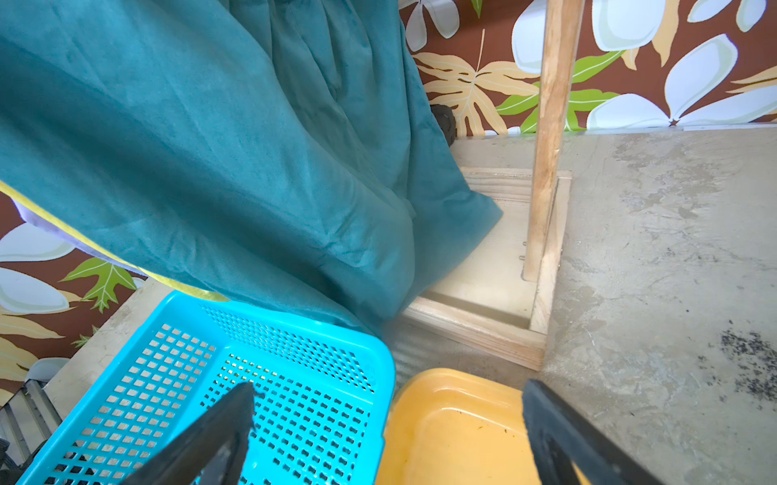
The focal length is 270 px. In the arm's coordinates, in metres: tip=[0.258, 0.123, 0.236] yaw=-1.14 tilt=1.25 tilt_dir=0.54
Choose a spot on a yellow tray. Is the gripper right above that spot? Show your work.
Yellow tray: at (457, 438)
Where the gripper would land: (462, 474)
Offset right in the picture ≈ 0.000 m
Offset up in the picture ≈ 0.025 m
Picture right, in the arm's axes = (cos(yaw), sin(yaw)) = (cos(-1.14), sin(-1.14)) = (0.418, -0.909)
Picture up, in the arm's axes = (-sin(yaw), cos(yaw)) = (0.909, 0.418)
Move = offset right * picture right + offset up * picture up = 0.000 * (0.418, -0.909) + 0.025 * (0.909, 0.418) = (0.023, 0.010) m
Goal = tip + move = (0.258, 0.123) + (0.023, 0.010) = (0.281, 0.133) m
Distance to move = sqrt(0.023^2 + 0.010^2) = 0.025 m
Lined up (within 0.02 m)? 0.025 >= 0.02, so no
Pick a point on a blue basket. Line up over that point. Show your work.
Blue basket: at (319, 367)
Where the gripper would land: (462, 474)
Offset right in the picture ≈ -0.147 m
Offset up in the picture ≈ 0.093 m
Picture right, in the arm's axes = (cos(yaw), sin(yaw)) = (cos(-1.14), sin(-1.14)) = (0.418, -0.909)
Picture up, in the arm's axes = (-sin(yaw), cos(yaw)) = (0.909, 0.418)
Move = offset right * picture right + offset up * picture up = -0.147 * (0.418, -0.909) + 0.093 * (0.909, 0.418) = (0.023, 0.172) m
Goal = tip + move = (0.258, 0.123) + (0.023, 0.172) = (0.281, 0.295) m
Distance to move = sqrt(0.023^2 + 0.172^2) = 0.174 m
Already lined up (within 0.02 m)? 0.174 >= 0.02, so no
